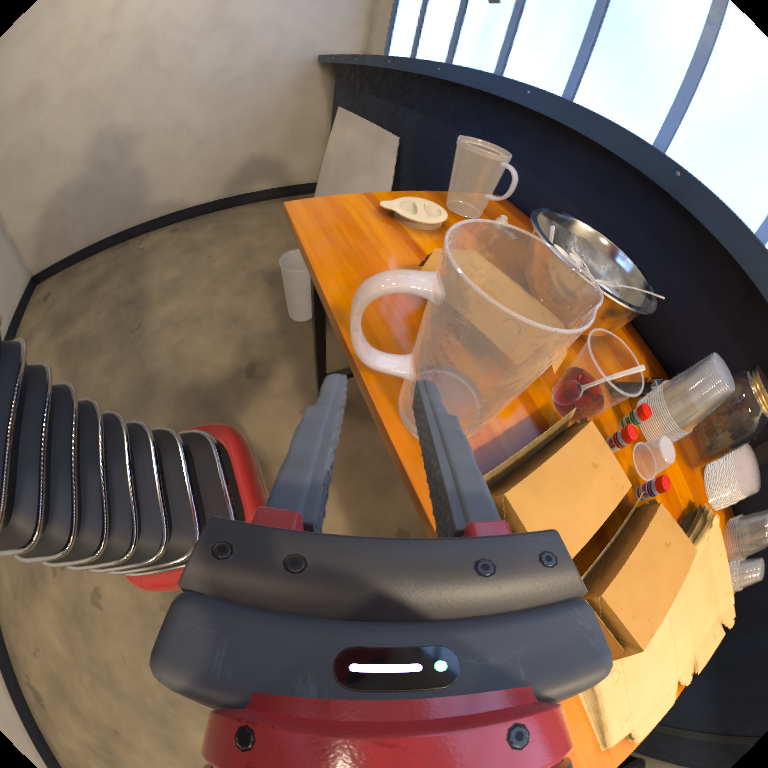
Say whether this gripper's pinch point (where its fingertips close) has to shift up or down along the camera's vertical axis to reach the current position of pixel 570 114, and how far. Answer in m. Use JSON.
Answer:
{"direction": "up", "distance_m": 0.492}

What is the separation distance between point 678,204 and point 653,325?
25.4 cm

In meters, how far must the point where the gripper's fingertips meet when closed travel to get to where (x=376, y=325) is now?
0.228

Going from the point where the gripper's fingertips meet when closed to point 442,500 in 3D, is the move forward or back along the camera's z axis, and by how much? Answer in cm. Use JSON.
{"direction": "back", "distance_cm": 7.9}

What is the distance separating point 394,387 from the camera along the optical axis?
13.37 inches

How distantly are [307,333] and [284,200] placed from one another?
1.329m

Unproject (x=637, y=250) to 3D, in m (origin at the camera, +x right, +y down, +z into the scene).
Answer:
(0.510, -0.269, 0.440)

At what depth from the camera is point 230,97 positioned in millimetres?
1139

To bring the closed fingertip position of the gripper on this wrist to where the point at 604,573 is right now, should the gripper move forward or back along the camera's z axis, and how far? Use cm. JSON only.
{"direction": "forward", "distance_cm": 5.8}

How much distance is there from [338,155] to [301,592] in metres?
2.029

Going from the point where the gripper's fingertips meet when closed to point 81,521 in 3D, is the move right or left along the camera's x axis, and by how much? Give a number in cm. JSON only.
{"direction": "left", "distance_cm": 49.5}

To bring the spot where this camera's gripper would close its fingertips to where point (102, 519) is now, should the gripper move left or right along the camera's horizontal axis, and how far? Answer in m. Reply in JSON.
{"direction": "left", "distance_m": 0.476}

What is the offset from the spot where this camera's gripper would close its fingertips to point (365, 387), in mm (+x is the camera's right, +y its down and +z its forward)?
(-18, 0, 170)

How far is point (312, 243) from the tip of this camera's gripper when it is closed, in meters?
0.386

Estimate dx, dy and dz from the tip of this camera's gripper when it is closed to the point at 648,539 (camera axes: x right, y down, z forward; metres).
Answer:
(0.291, 0.166, 0.055)

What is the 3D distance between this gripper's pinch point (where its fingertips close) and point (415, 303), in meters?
0.274

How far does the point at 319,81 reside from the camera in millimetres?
1273

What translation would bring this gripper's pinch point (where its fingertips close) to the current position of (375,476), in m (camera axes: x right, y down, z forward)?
(-0.027, 0.311, 0.862)

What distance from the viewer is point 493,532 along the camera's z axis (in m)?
0.071

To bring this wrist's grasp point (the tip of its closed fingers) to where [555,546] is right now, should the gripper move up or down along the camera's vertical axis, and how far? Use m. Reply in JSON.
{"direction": "down", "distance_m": 0.033}
